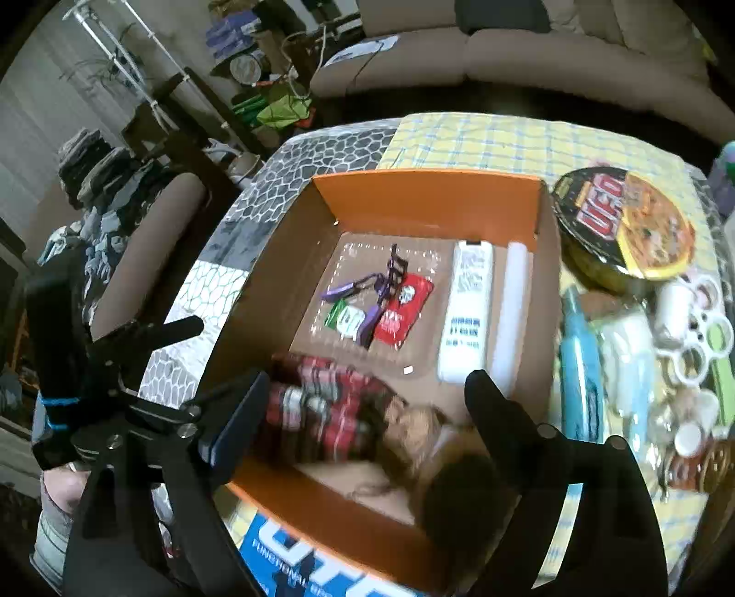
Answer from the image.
**Question:** The white roll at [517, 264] stays where it is. Does the red packet need to be moved left or right to reach it?
**Answer:** Right.

**Question:** Is the red packet too wide to fit between the fingers when they open to 0.08m?
**Answer:** No.

